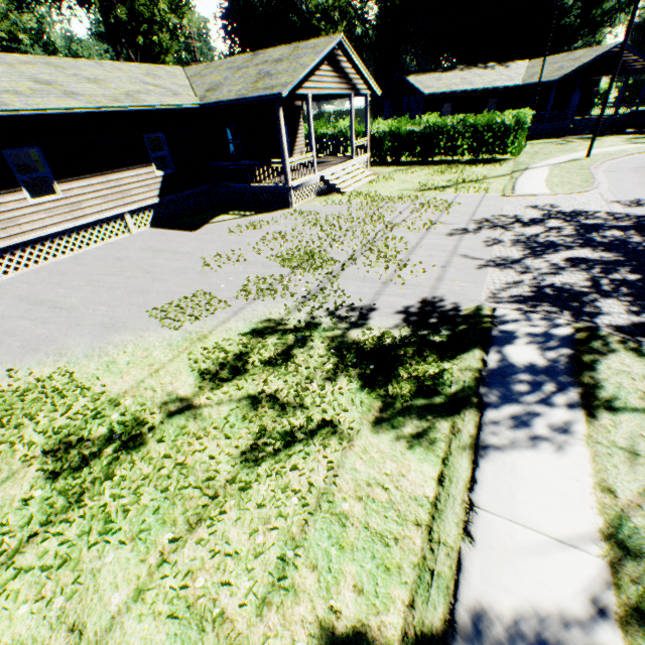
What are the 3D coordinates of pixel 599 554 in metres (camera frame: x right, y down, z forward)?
(2.51, 2.11, 2.93)

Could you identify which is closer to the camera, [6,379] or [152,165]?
[6,379]

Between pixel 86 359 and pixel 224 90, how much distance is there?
13.7 metres

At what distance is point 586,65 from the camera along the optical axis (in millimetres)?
28391

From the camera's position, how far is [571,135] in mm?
30469

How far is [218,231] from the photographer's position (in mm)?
13195

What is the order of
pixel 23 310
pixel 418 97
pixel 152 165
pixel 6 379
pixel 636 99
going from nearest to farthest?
1. pixel 6 379
2. pixel 23 310
3. pixel 152 165
4. pixel 418 97
5. pixel 636 99

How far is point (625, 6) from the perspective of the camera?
53562 mm

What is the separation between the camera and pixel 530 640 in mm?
2506

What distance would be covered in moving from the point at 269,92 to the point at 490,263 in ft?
35.2

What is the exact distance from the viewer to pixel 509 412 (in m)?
4.32

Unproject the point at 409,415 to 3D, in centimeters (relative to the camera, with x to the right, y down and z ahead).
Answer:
(123, 131, 454)

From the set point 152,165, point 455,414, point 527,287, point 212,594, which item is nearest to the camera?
point 212,594

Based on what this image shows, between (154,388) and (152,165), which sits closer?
(154,388)

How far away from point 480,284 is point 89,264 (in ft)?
40.3

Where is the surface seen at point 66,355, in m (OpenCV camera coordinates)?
(-5.20, 0.66, 6.54)

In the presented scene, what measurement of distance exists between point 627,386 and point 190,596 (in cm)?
594

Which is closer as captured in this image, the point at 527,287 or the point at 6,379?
the point at 6,379

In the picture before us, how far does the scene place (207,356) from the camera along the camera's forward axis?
19.7 ft

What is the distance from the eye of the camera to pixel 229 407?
4.96 m

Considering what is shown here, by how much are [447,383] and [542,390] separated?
126cm

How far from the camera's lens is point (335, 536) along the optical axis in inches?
131

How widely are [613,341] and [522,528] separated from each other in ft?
13.1
